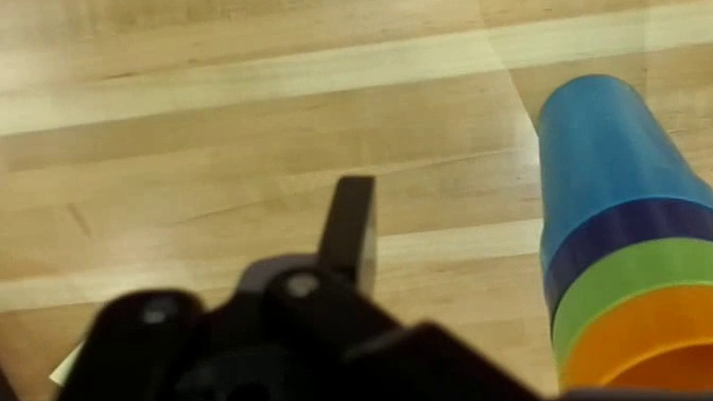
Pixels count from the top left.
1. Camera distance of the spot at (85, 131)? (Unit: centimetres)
Roughly 49.2 cm.
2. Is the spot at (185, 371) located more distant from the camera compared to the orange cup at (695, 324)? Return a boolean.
False
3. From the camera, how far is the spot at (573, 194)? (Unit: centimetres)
Roughly 33.0 cm.
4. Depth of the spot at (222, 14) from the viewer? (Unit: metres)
Roughly 0.440 m.
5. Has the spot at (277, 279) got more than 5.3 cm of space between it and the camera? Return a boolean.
True
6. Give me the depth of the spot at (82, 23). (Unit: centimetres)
Roughly 45.3 cm.
